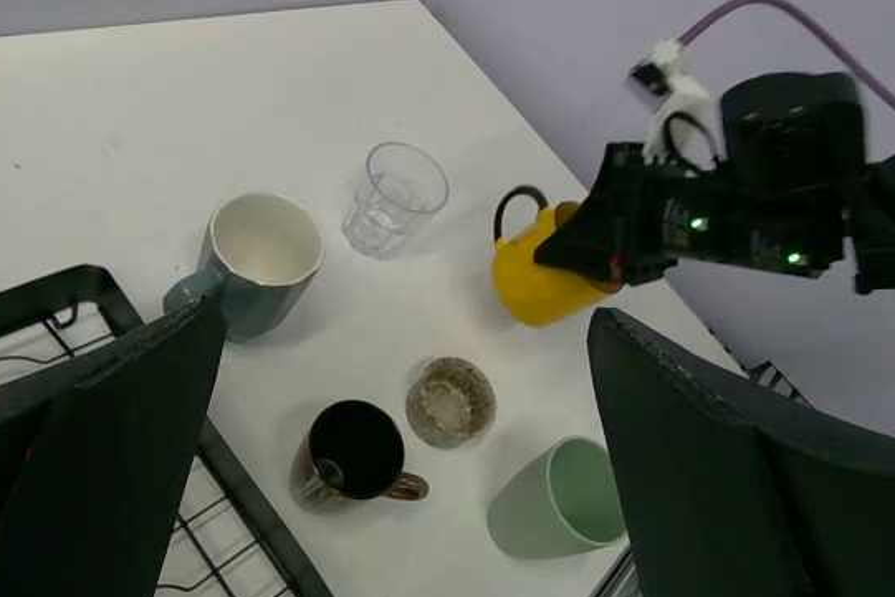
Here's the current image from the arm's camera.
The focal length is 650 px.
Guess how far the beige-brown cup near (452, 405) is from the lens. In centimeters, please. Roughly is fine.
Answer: 57 centimeters
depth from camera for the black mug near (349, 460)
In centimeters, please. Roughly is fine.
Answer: 47 centimeters
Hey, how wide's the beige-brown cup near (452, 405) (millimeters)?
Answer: 77 millimeters
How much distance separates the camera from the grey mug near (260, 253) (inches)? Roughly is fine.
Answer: 20 inches
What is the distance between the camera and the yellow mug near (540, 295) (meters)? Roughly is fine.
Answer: 0.54 meters
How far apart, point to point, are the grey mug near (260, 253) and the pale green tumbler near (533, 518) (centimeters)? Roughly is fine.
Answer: 28 centimeters
